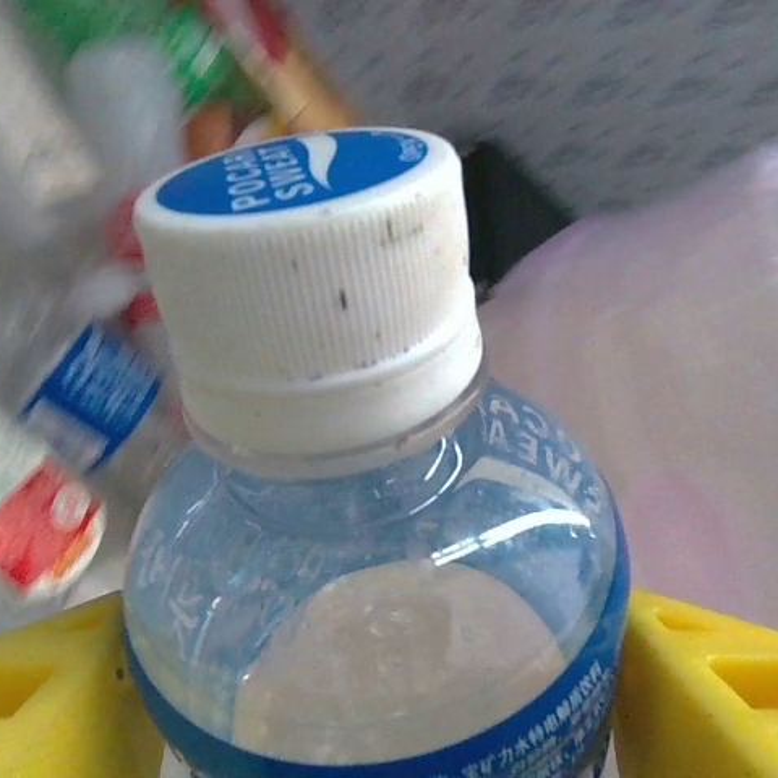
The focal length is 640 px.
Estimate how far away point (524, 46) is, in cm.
59.2
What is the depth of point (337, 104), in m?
0.45
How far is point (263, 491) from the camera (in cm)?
6.3
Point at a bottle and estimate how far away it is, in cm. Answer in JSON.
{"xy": [376, 584], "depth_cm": 5.9}
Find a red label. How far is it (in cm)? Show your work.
Location: (38, 530)
Edge pixels: (7, 499), (75, 561)
Apparent span = √((75 − 7)² + (561 − 499)²) = 92 px
Actual span ≈ 3.4 cm
Distance = focal length × actual span ÷ apparent span = 640 × 3.4 ÷ 92 = 23.7 cm
